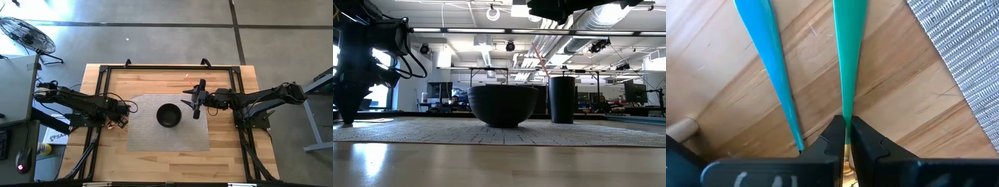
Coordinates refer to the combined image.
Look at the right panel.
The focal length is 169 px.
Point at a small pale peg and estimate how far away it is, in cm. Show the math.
Location: (681, 129)
Opposite edges: (678, 121), (687, 140)
Size in pixels = sqrt((687 - 678)**2 + (140 - 121)**2) = 21 px
True size ~ 1.4 cm
Distance = focal length * true size / size in pixels = 169 * 1.4 / 21 = 11.3 cm
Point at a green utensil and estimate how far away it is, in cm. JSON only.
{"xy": [848, 57], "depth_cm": 10.3}
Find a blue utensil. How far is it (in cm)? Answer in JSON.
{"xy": [768, 67], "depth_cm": 10.5}
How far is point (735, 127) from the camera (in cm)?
12.4
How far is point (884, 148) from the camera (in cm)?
6.4
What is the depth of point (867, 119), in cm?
11.9
